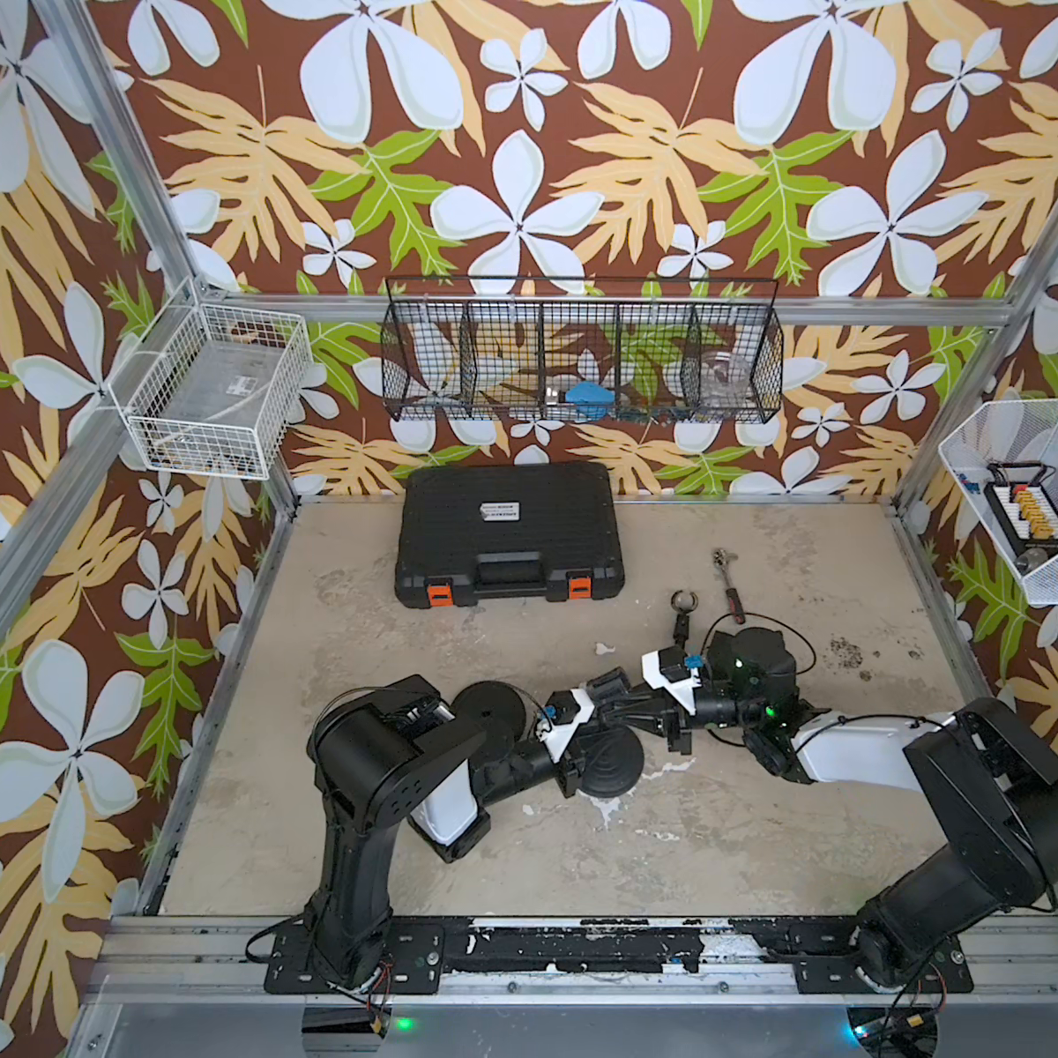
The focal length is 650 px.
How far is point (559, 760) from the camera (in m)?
0.784
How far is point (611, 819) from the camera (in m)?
0.861
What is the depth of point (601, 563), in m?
1.037
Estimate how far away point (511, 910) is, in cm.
79.4
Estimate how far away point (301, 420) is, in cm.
113.3
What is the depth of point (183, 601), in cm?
93.6
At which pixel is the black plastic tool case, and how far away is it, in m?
(467, 532), 1.087 m
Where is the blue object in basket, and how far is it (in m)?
(592, 400), 0.965 m
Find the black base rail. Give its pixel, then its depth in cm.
(358, 955), 65.4 cm
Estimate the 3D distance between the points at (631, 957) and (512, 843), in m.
0.196
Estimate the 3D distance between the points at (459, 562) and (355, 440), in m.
0.332
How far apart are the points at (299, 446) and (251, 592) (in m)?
0.275
